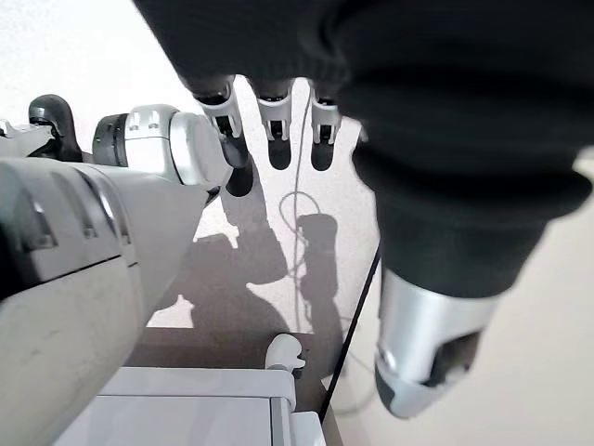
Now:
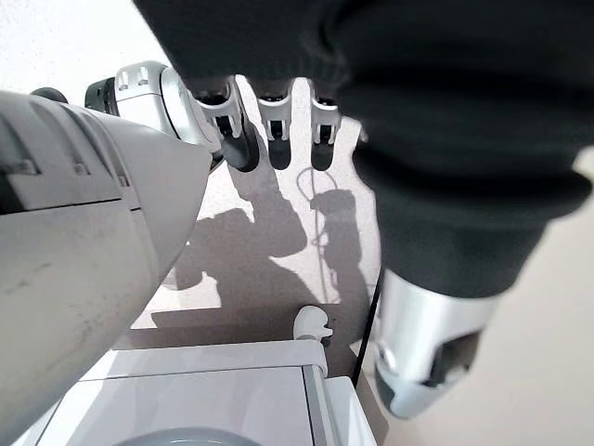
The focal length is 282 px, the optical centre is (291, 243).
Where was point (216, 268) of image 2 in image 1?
[193, 290]
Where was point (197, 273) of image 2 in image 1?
[173, 295]
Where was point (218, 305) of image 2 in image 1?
[190, 326]
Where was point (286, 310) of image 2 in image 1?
[260, 337]
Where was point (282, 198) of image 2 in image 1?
[267, 226]
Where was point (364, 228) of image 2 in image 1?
[342, 259]
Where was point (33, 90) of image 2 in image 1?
[34, 100]
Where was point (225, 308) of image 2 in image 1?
[198, 329]
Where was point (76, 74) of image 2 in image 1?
[79, 90]
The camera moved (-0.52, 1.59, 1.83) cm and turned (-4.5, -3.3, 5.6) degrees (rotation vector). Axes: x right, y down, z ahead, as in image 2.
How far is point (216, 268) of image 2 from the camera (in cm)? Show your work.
In image 1: (193, 290)
Lens distortion: small
Corrected for the turn = (193, 290) rotated by (4.5, 3.3, -5.6) degrees = (216, 275)
Parallax in y = 275 − 268 = 7 px, too small to triangulate
Depth by eye ≈ 73.8 cm
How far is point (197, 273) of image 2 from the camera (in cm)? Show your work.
In image 1: (173, 295)
Lens distortion: small
Corrected for the turn = (173, 295) rotated by (4.5, 3.3, -5.6) degrees = (197, 282)
Parallax in y = 282 − 273 = 9 px, too small to triangulate
Depth by eye ≈ 74.1 cm
